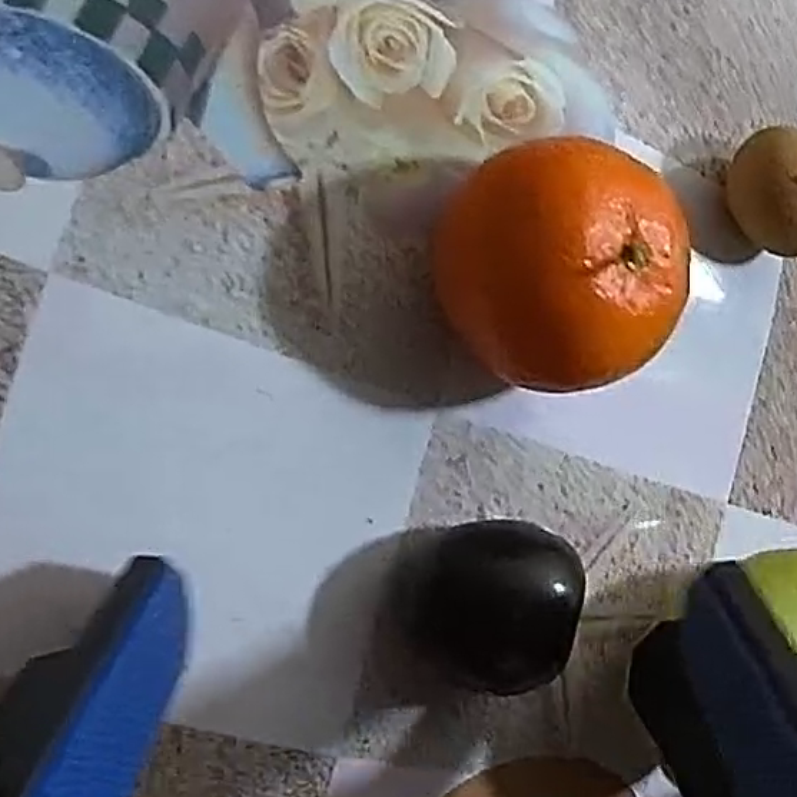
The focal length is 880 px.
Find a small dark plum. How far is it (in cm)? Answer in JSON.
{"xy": [482, 595], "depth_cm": 12.5}
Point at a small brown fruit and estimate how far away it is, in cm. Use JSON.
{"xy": [784, 183], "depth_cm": 15.3}
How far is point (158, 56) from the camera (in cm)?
13.1
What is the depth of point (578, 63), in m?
0.161
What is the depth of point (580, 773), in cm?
15.2
